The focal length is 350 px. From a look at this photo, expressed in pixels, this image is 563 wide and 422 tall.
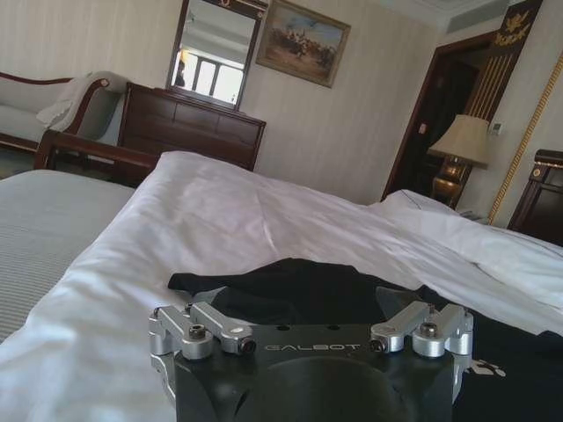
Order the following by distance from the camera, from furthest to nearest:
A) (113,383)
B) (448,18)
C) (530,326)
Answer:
(448,18) > (530,326) > (113,383)

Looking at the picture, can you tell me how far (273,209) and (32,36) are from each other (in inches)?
126.92

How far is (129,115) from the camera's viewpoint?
2803mm

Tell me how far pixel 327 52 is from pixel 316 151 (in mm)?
979

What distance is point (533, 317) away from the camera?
75.2cm

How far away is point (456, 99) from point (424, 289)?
3.422m

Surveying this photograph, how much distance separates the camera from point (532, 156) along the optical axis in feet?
7.389

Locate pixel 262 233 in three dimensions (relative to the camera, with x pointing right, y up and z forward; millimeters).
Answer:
(-48, -40, 778)

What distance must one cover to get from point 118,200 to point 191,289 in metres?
0.956

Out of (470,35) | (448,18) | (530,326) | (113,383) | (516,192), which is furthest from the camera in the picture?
(448,18)

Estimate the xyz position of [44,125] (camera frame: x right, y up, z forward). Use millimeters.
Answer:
(-1802, 680, 2582)

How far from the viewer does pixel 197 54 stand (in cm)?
317.1

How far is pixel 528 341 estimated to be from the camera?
56.2 centimetres

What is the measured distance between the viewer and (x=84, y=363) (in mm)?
292

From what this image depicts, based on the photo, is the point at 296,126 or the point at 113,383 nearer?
the point at 113,383

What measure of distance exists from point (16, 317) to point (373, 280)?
2.041ft

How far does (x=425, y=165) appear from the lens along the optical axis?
370.6 centimetres

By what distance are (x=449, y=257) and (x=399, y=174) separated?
280.5 cm

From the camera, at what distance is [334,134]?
3.673 metres

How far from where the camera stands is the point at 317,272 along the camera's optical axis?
1.942ft

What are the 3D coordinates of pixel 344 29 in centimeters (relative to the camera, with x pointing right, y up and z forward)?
(59.2, 182.8, 338.3)

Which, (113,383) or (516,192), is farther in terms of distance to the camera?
(516,192)

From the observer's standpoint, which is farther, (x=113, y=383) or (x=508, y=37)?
(x=508, y=37)
